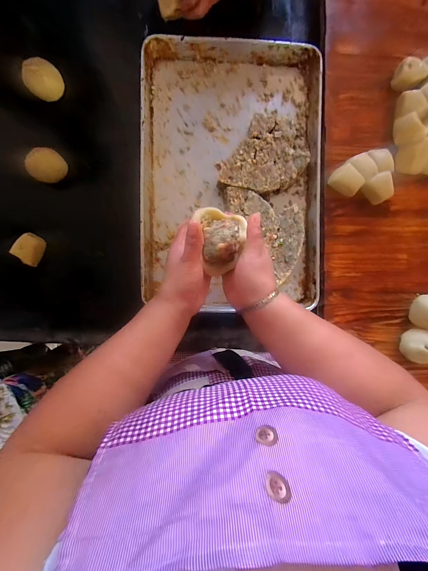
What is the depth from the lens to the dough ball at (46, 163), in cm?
53.5
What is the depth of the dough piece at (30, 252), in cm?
55.7
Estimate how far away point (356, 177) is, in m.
0.532
